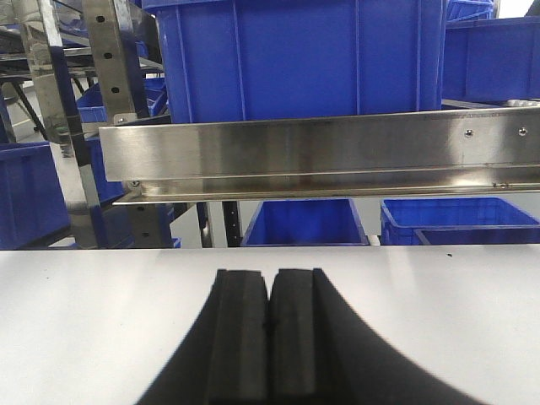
Input: Check if the white table at column 101, row 321 is closer to camera than point column 131, row 81. True or false?
Output: True.
Input: Check if point column 103, row 74 is closer to camera than point column 386, row 37. True or false?
Output: False.
Input: Check if point column 321, row 22 is closer to camera than point column 445, row 328. True or false?
Output: False.
Input: Check if point column 482, row 205 is closer to camera than point column 68, row 377. True or false?
Output: False.
Input: Judging from the image, how far is the white table at column 101, row 321 from point column 482, row 205? Reply in plain English.
Output: The segment joining the white table at column 101, row 321 and point column 482, row 205 has a length of 56.2 inches.
Input: Straight-line distance, point column 445, row 328 to point column 68, row 377? Reply in plain English.
Output: The vector from point column 445, row 328 to point column 68, row 377 has a length of 13.7 inches.
